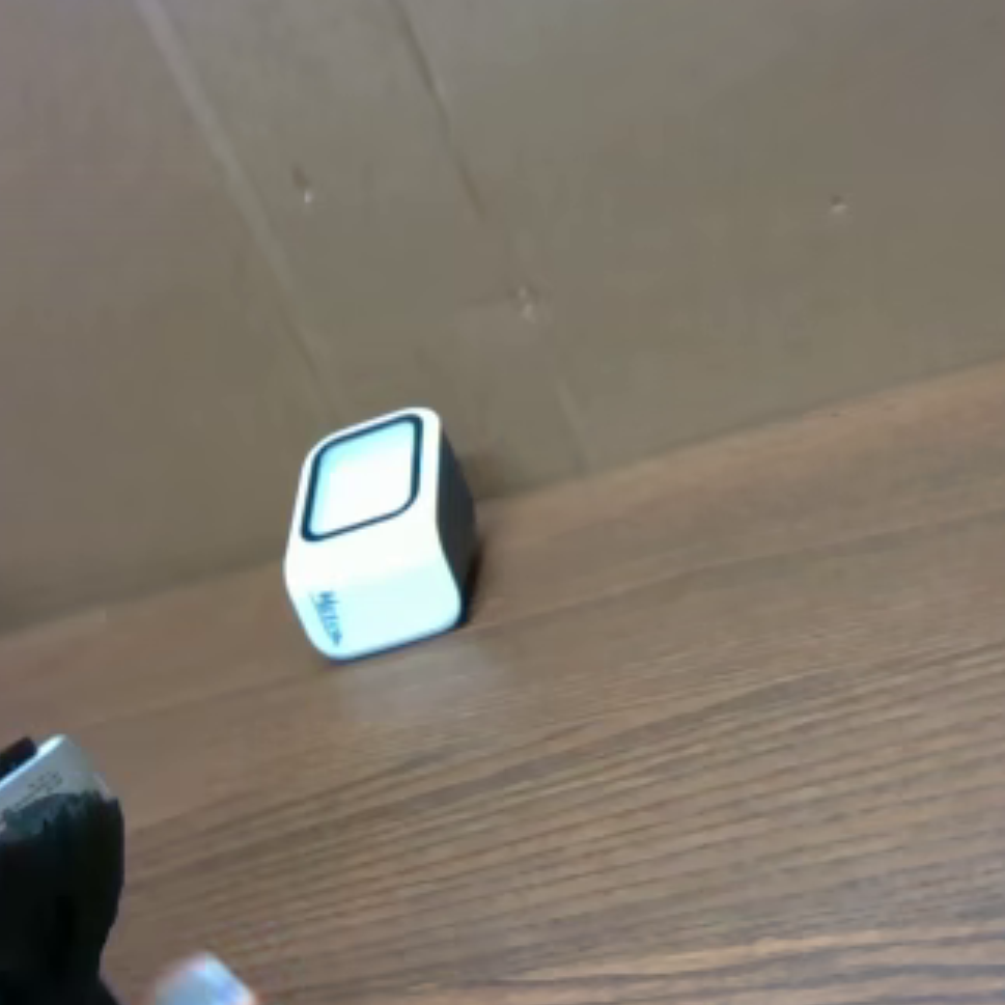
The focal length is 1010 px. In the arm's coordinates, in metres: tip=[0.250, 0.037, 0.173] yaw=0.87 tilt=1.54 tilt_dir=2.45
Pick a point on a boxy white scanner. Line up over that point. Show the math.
Boxy white scanner: at (387, 530)
Going straight down, the gripper lands: below the picture
Offset right in the picture ≈ -0.166 m
Offset up in the picture ≈ 0.391 m
Picture right, in the arm's axes = (cos(yaw), sin(yaw)) = (cos(0.87), sin(0.87)) = (0.645, 0.764)
Picture up, in the arm's axes = (-sin(yaw), cos(yaw)) = (-0.764, 0.645)
Move = offset right × picture right + offset up × picture up = -0.166 × (0.645, 0.764) + 0.391 × (-0.764, 0.645) = (-0.406, 0.125) m
Target = tip + move = (0.250, 0.037) + (-0.406, 0.125) = (-0.156, 0.162) m
Distance to move = √((-0.406)² + 0.125²) = 0.425 m
Lined up before moving (within 0.02 m)? 0.425 ≥ 0.02, so no
